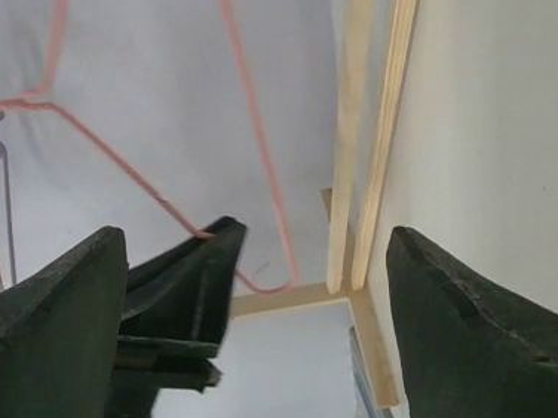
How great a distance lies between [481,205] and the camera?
0.352 meters

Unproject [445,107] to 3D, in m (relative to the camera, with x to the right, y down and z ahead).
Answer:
(0.099, -0.061, 0.380)

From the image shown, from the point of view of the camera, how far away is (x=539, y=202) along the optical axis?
0.285 m

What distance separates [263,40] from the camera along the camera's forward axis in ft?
2.463

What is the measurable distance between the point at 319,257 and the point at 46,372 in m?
0.805

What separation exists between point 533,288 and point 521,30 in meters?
0.121

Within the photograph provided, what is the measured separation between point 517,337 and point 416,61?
0.357 m

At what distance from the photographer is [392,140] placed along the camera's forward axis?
510 mm

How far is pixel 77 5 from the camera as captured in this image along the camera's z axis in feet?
2.319

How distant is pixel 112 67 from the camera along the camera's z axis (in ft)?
2.437

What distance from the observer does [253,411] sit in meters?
1.000

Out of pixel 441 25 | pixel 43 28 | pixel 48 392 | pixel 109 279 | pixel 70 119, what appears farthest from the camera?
pixel 70 119

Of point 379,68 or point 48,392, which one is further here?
point 379,68

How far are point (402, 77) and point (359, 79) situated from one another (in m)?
0.030

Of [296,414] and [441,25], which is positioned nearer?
[441,25]

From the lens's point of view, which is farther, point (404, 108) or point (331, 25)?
point (331, 25)

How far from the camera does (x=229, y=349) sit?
942 mm

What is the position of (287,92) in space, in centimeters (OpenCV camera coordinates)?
(1.0, -14.4, 78.3)

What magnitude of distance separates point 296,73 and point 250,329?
380mm

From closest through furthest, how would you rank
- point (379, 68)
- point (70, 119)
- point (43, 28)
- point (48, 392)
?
point (48, 392) < point (379, 68) < point (43, 28) < point (70, 119)

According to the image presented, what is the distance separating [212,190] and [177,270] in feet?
1.413

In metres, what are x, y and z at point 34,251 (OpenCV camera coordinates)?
(-0.319, 0.054, 0.834)

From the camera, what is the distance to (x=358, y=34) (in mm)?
412
